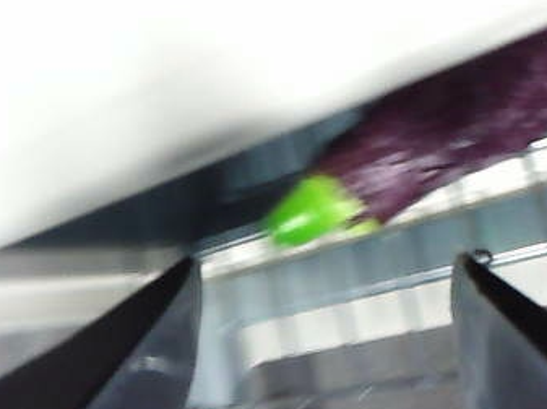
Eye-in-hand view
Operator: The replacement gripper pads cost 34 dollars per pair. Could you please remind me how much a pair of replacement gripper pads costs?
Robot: A pair of replacement gripper pads costs 34 dollars.
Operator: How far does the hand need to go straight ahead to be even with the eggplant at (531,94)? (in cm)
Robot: 4.5 cm.
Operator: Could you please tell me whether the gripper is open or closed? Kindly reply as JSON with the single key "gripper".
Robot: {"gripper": "open"}
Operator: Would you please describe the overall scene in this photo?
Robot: This is a blurry close-up in which a purple eggplant with a green end lies on a ridged surface of grayish-blue and white bands. A large, blurred white shape fills the upper left, and two dark gripper fingers reach in from the lower left and lower right.
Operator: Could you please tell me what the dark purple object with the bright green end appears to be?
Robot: It appears to be an eggplant.
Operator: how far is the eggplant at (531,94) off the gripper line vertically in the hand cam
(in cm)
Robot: Up 2.0 cm.
